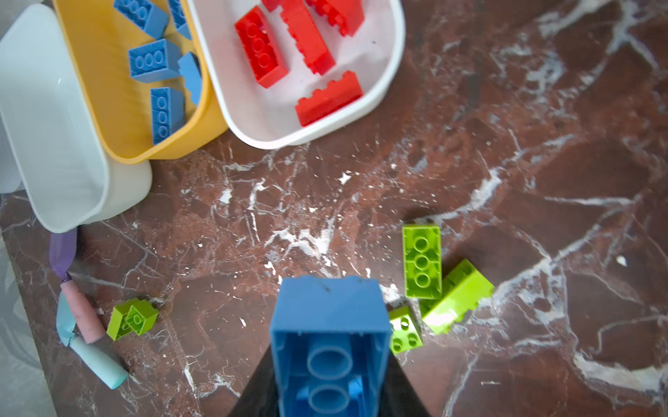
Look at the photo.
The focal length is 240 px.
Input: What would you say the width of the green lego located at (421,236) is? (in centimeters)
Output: ~3.3 centimeters
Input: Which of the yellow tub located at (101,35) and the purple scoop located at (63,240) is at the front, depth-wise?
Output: The yellow tub
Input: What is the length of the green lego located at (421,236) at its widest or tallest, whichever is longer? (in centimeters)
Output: ~6.6 centimeters
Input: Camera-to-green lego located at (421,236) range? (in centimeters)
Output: ~21.7 centimeters
